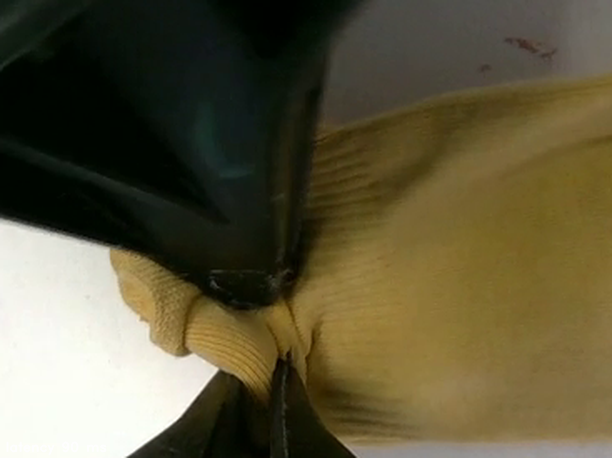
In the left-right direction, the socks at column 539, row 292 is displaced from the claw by 0.054 m right.
